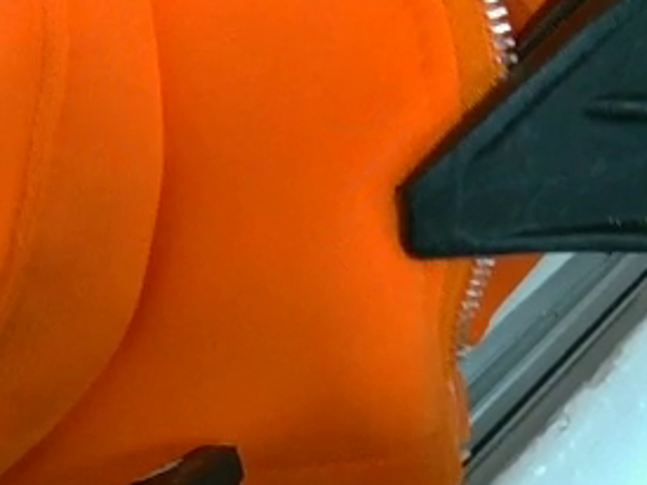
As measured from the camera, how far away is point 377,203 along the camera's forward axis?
0.502 ft

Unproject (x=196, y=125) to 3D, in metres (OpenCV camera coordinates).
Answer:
(-0.020, -0.019, 0.161)

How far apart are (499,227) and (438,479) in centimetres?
4.6

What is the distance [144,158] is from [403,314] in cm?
4.9

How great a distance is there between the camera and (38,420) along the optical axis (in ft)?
0.54

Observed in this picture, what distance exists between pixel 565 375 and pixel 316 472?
158mm

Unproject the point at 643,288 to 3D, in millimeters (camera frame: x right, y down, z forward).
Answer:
(117, 16, 327)

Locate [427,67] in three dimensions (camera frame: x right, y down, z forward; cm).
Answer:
(1.7, -2.8, 15.1)

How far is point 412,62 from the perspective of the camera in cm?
15.2

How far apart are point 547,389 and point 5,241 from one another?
0.607 feet

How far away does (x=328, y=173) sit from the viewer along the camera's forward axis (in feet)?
0.51

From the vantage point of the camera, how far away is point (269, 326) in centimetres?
15.8

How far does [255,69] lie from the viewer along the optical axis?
0.518ft

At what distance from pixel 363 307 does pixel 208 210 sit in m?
0.03

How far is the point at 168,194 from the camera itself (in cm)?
16.3

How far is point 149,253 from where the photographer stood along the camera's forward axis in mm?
164

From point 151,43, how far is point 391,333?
0.06 meters

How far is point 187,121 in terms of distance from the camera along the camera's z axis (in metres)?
0.16
